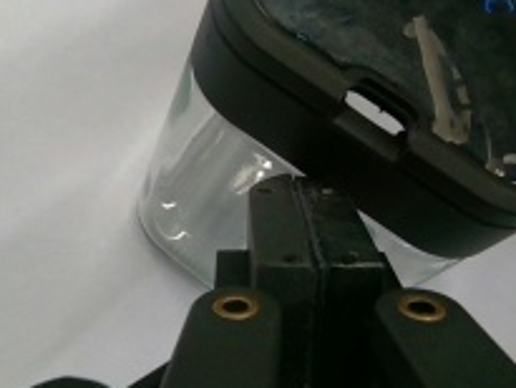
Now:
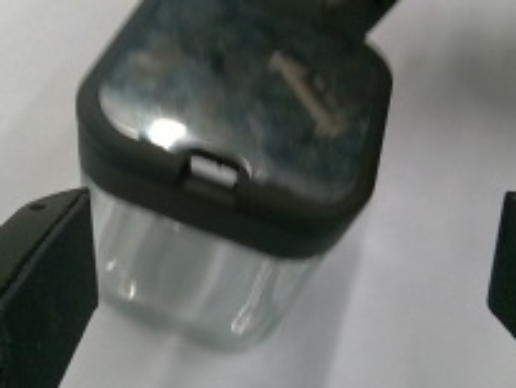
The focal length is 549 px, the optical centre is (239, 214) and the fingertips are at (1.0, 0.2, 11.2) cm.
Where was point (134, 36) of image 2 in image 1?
out of view
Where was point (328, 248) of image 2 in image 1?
[475, 253]
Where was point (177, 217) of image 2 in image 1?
[294, 163]
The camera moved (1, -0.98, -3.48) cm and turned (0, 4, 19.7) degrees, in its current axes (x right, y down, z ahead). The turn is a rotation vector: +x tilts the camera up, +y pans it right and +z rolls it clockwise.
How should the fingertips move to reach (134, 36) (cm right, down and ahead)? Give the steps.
Same point in image 1: out of view, so can't triangulate
Depth by eye ≈ 14.3 cm
Right of the camera = (x − centre x) × depth ÷ focal length = (134 − 239) × 14.3 ÷ 549 = -2.7 cm
Down from the camera = (y − centre y) × depth ÷ focal length = (36 − 214) × 14.3 ÷ 549 = -4.6 cm
From the fingertips = (right, down, depth) − fingertips = (-2.7, -4.6, 14.3) − (1.0, 0.2, 11.2) = (-3.7, -4.8, 3.1) cm
Is that point where the fingertips would close? no
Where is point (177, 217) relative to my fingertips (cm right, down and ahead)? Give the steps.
Same point in image 1: (294, 163)
Lens distortion: small
Without the rotation = (294, 163) rotated by (0, -4, -19.7) degrees = (236, 154)
Parallax in y = 154 − 217 = -63 px
Pixels from centre = 154 − 214 = -60 px
Depth = (focal length × move down − pixels from centre × move ahead) ÷ parallax = (549 × (-0.98) − (-60) × (-3.48)) ÷ (-63) = (-538.02 − 208.8) ÷ (-63) = -746.82 ÷ (-63) = 11.9 cm
Right of the camera = (x − centre x) × depth ÷ focal length = (177 − 239) × 11.9 ÷ 549 = -1.3 cm
Down from the camera = (y − centre y) × depth ÷ focal length = (217 − 214) × 11.9 ÷ 549 = 0.1 cm
From the fingertips = (right, down, depth) − fingertips = (-1.3, 0.1, 11.9) − (1.0, 0.2, 11.2) = (-2.3, -0.1, 0.7) cm
Is that point where the fingertips would close? maybe
